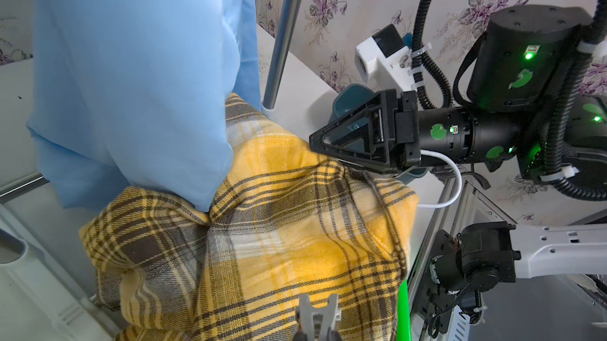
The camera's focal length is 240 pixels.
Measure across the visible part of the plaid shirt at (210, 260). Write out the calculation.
Actual span ≈ 24.9 cm
Endpoints: (91, 260), (406, 260)
Apparent span = 406 - 91 = 315 px
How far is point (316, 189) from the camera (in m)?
0.224
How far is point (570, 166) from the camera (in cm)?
21.6
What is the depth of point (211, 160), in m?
0.152
